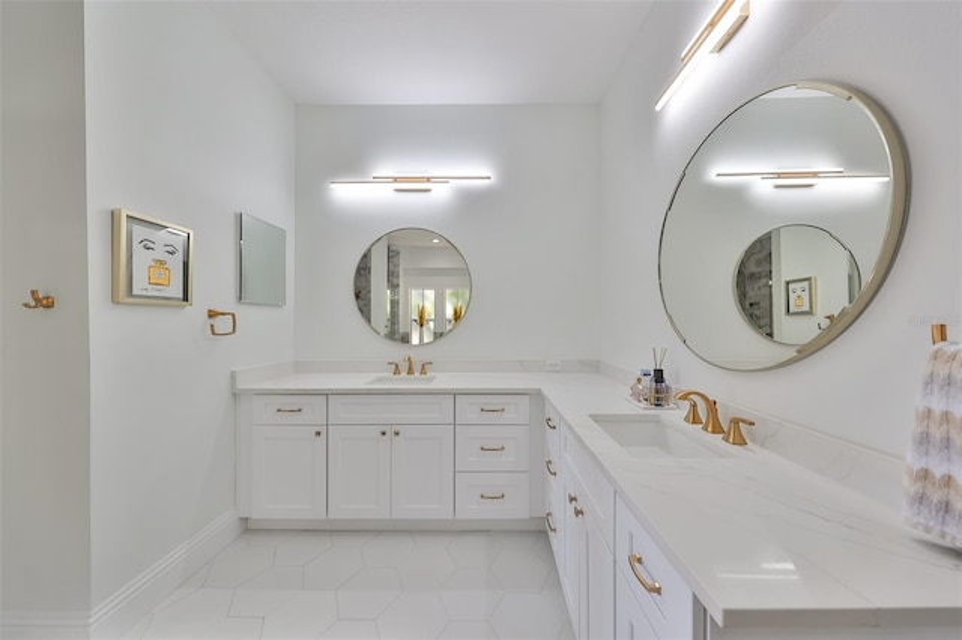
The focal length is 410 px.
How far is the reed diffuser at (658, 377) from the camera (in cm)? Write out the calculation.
Endpoints: (661, 348), (659, 407)
True size ≈ 25.6 cm
Size in the image = √((661 - 659)² + (407 - 348)²) = 59 px
Depth = focal length · true size / size in the image = 410 · 25.6 / 59 = 177.9 cm
